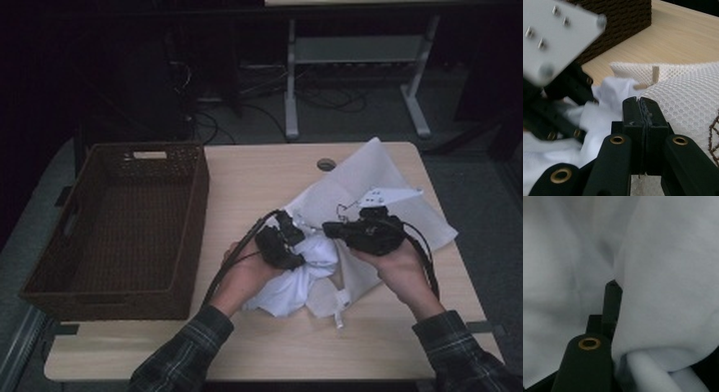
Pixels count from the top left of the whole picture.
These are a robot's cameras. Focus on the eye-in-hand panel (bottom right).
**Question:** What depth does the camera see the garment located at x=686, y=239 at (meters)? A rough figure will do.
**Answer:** 0.06

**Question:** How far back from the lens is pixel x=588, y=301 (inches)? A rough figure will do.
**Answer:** 5

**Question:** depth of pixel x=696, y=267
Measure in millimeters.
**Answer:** 65

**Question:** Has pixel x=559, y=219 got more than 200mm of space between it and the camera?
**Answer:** no

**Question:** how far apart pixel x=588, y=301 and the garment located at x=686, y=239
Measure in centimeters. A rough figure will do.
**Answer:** 8

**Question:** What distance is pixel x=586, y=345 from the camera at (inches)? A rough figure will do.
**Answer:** 3

